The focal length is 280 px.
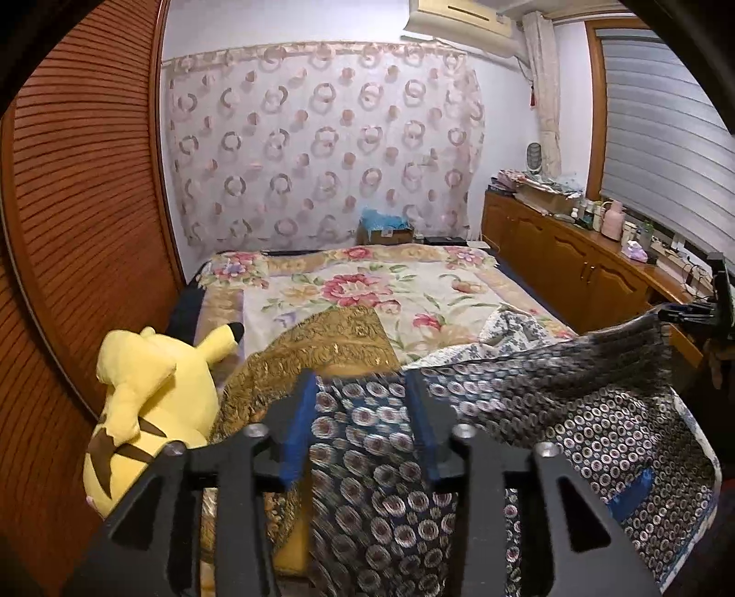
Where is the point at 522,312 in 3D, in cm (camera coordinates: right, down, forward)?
(60.3, 0.7, 93.6)

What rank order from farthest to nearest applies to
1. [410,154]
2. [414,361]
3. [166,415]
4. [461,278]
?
[410,154] > [461,278] > [414,361] > [166,415]

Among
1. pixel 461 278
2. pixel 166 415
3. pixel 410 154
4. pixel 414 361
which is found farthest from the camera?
pixel 410 154

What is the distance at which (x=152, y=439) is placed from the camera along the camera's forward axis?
0.310 meters

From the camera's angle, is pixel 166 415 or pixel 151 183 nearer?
pixel 166 415

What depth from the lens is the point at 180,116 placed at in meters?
1.273

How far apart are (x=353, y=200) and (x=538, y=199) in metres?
1.252

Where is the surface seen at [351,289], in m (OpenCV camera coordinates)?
(-0.032, -0.078, 1.044)

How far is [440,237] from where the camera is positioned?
204.2 centimetres

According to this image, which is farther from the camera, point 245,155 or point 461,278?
point 245,155

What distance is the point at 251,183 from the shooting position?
164.3cm

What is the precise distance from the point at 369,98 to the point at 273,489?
6.611 feet

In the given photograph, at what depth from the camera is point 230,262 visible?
1.142 meters

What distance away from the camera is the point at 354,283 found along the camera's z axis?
1.085 m

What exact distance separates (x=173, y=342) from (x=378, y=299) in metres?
0.687

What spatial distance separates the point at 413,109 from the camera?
155.1 centimetres

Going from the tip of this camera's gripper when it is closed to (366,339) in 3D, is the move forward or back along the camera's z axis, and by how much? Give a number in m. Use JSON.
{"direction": "forward", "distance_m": 0.177}

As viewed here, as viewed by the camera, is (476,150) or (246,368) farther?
(476,150)

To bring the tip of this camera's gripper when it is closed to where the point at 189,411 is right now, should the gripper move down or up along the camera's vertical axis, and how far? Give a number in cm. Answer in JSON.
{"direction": "down", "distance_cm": 13.9}

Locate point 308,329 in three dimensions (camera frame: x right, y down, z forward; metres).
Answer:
(-0.059, 0.022, 0.318)

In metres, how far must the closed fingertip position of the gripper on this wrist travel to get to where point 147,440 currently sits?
0.391

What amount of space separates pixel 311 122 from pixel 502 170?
1.402 meters

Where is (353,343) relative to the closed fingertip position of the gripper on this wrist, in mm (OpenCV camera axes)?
(-6, 0, 167)

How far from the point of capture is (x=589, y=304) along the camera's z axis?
1.176m

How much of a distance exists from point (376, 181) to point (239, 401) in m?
1.834

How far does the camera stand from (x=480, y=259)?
4.398ft

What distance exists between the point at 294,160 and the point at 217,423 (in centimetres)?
178.4
